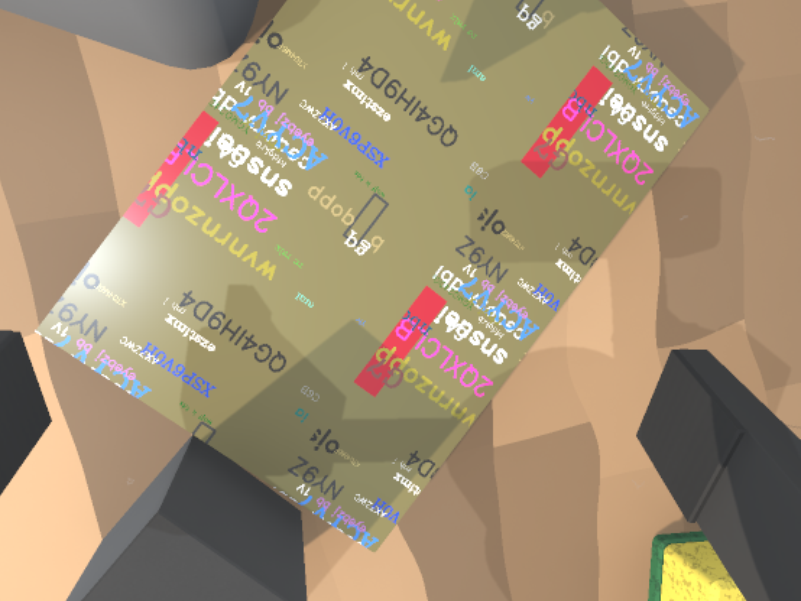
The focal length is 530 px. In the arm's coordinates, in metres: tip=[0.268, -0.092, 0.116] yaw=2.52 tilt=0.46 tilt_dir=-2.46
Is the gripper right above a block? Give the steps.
Block: at (185, 584)
Going straight down, the gripper lands at: (318, 320)
Gap right in the picture ≈ -0.035 m
Gap up in the picture ≈ -0.062 m
Picture right, in the arm's axes = (cos(yaw), sin(yaw)) = (cos(2.52), sin(2.52)) = (-0.813, 0.582)
Picture up, in the arm's axes = (-sin(yaw), cos(yaw)) = (-0.582, -0.813)
Move = gap right × picture right + gap up × picture up = -0.035 × (-0.813, 0.582) + (-0.062) × (-0.582, -0.813) = (0.065, 0.030) m
New position = tip + move = (0.268, -0.092) + (0.065, 0.030) = (0.333, -0.062) m
Length of the move = √(0.065² + 0.030²) = 0.072 m
Lined up (within 0.02 m)? 0.072 ≥ 0.02, so no
